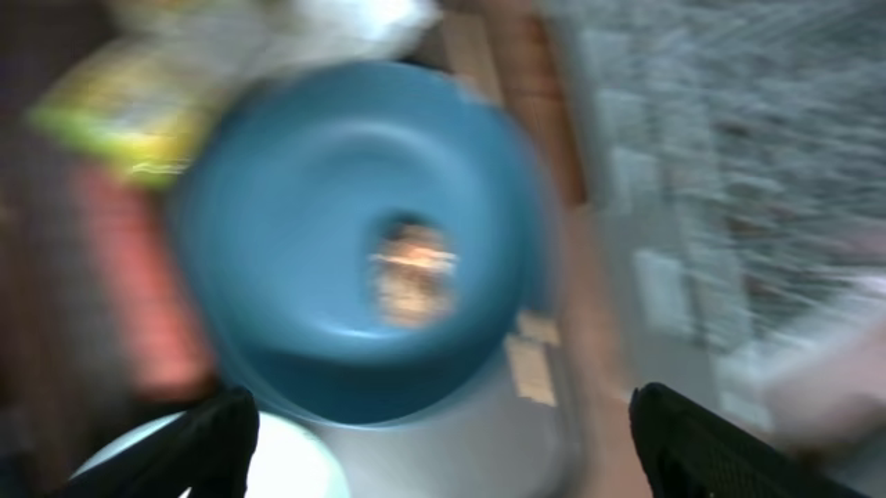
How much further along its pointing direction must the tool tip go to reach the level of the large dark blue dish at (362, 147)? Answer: 21.3 centimeters
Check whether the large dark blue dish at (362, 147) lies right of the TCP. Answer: no
